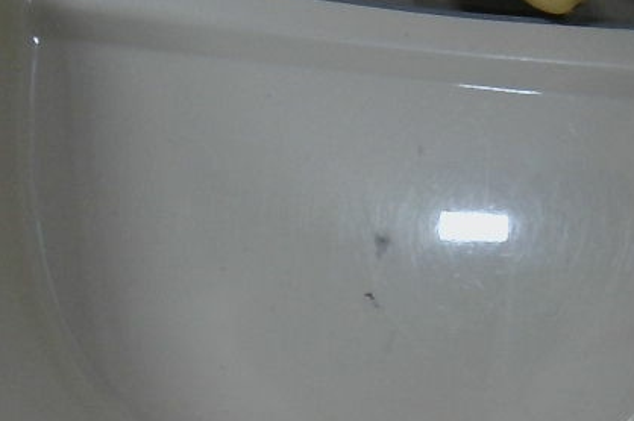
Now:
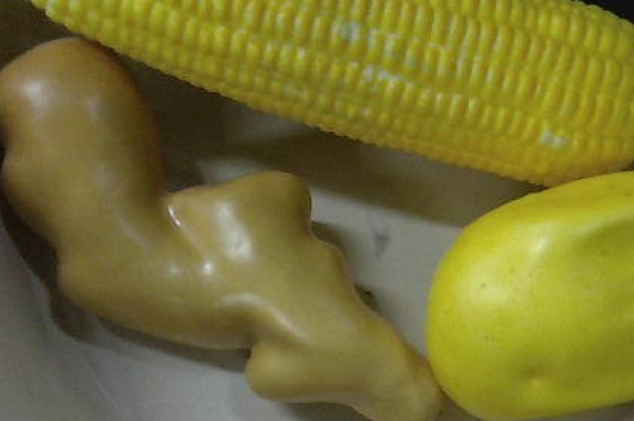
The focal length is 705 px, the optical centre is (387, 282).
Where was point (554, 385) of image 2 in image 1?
moved
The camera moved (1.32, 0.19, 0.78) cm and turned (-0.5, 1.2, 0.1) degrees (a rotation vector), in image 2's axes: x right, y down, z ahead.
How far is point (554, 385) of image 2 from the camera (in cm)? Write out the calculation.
Same point in image 1: it moved, so can't triangulate
Depth by eye ≈ 16.4 cm
